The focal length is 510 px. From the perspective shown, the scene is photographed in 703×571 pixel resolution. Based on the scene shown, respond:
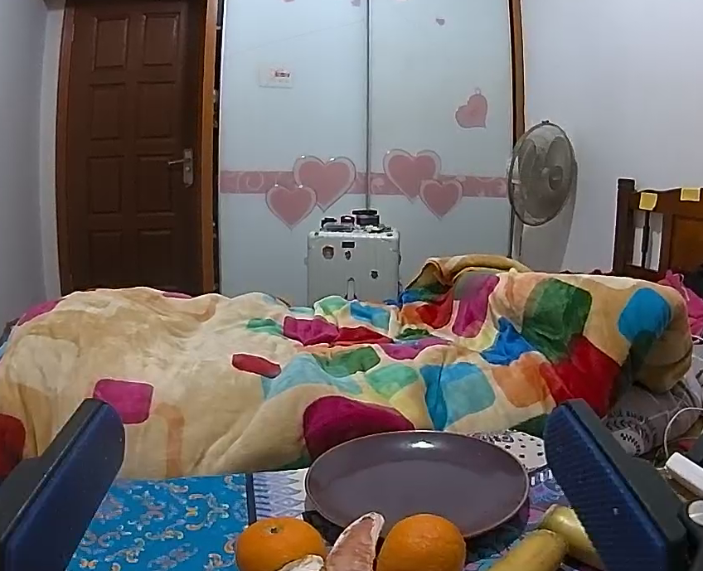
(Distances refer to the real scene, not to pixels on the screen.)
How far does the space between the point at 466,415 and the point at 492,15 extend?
89.09 inches

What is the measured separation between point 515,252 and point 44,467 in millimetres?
2469

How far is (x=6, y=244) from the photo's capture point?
2034 mm

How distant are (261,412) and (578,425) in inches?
23.72

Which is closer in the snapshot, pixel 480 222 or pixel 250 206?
pixel 250 206

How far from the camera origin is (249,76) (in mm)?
2111

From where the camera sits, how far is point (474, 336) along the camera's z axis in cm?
106.4

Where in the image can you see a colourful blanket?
[334, 362]

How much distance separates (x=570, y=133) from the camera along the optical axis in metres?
2.044

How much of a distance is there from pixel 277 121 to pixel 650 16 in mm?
1633

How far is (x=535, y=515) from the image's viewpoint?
1.267 ft

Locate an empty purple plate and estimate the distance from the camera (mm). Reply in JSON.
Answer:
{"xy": [417, 483], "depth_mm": 444}

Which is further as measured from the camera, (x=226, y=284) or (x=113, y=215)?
(x=113, y=215)

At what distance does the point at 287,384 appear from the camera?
70.1 cm

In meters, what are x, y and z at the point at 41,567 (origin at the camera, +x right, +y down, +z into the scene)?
(-0.053, 0.050, 0.066)

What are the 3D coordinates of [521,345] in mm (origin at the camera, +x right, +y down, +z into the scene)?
(310, 112, 891)

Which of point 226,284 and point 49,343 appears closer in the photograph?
point 49,343

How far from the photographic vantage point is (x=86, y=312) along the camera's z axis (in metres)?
0.827

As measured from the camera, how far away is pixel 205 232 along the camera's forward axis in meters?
2.152
